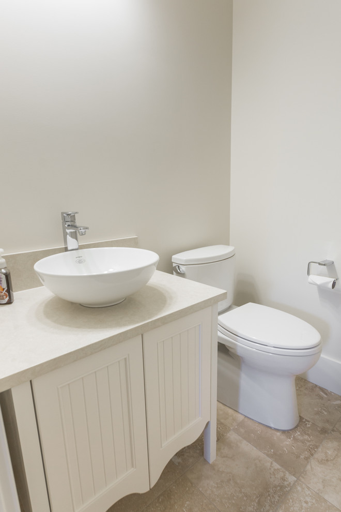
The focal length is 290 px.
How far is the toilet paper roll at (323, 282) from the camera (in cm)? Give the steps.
Edges: (308, 278), (335, 284)
Real size ≈ 15.1 cm
Apparent size = √((335 − 308)² + (284 − 278)²) = 28 px
Depth = focal length × real size / apparent size = 290 × 15.1 / 28 = 156.4 cm
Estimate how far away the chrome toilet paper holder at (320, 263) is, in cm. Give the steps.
Edges: (307, 268), (333, 263)
Real size ≈ 14.7 cm
Apparent size = √((333 − 307)² + (268 − 263)²) = 26 px
Depth = focal length × real size / apparent size = 290 × 14.7 / 26 = 164.0 cm
